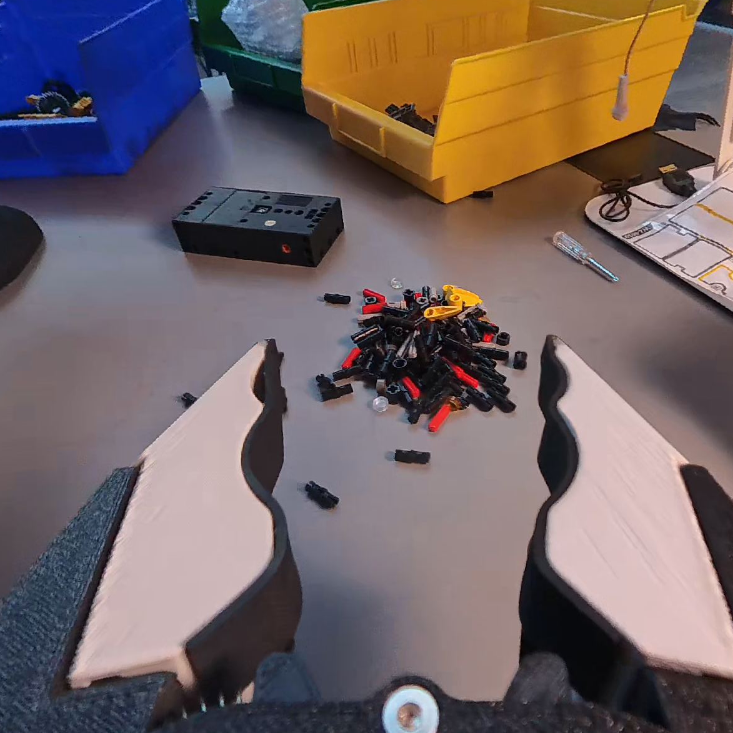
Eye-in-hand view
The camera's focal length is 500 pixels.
1. What's the depth of the point at (35,400) in this frame, in metres? Round it.
0.29 m.
2. i need the depth for the point at (320,326)
In metres, please. Round it.
0.31 m.
3. Between the point at (511,491) and the point at (320,326), what's the distance, in metres? Round it.
0.15 m.
4. i need the depth for the point at (314,331)
In metres, please. Round it.
0.31 m.
5. Tell me if the point at (287,29) is beyond 0.4 m from the camera. Return a boolean.
True
6. Determine the additional camera distance of the point at (511,491) over the point at (283,587). In metres, please. Round it.
0.14 m.
